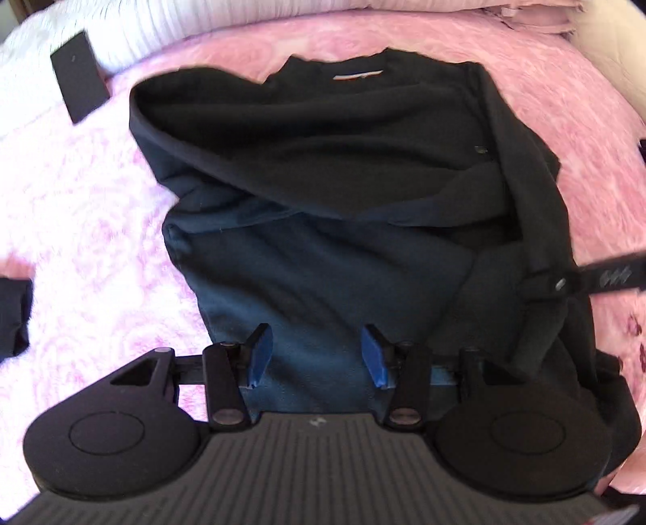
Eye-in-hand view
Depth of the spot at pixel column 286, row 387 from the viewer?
18.3 cm
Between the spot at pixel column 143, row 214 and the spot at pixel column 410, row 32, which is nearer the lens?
the spot at pixel column 143, row 214
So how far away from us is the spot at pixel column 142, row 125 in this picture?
20.0 cm
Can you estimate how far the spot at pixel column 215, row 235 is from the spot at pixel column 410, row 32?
47.8 cm
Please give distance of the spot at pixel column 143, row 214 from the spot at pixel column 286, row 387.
21.0 cm
